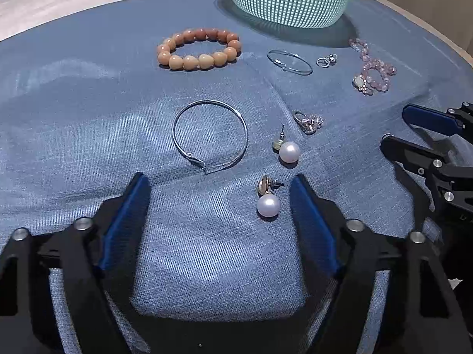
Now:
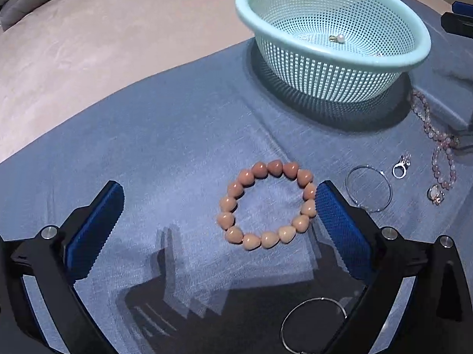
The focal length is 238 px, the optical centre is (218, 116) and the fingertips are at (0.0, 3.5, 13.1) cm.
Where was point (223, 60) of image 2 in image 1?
out of view
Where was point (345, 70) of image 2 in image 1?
out of view
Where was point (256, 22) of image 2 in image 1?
out of view
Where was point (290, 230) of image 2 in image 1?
[208, 57]
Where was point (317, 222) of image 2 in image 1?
[235, 65]
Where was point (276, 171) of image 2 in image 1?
[212, 33]
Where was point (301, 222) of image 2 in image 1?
[219, 54]
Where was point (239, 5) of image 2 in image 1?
out of view
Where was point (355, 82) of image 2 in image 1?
out of view
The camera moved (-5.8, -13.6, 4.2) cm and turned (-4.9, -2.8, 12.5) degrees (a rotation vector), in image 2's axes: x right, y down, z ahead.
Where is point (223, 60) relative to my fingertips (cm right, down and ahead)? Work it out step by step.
In image 1: out of view, so can't triangulate
Depth by eye ≈ 27.2 cm
Right of the camera = (x − centre x) × depth / focal length = (223 − 218) × 27.2 / 238 = 0.6 cm
Down from the camera = (y − centre y) × depth / focal length = (60 − 116) × 27.2 / 238 = -6.4 cm
Offset = (right, down, depth) − fingertips = (0.6, -6.4, 27.2) − (0.0, 3.5, 13.1) = (0.6, -9.9, 14.1) cm
Between the fingers? no
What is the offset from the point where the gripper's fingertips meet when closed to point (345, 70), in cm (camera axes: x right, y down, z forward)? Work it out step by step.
In image 1: out of view, so can't triangulate
Depth by eye ≈ 15.6 cm
Right of the camera ≈ 9.4 cm
Down from the camera ≈ -3.4 cm
Offset = (right, down, depth) − fingertips = (9.4, -3.4, 15.6) − (0.0, 3.5, 13.1) = (9.4, -6.9, 2.5) cm
Between the fingers? no
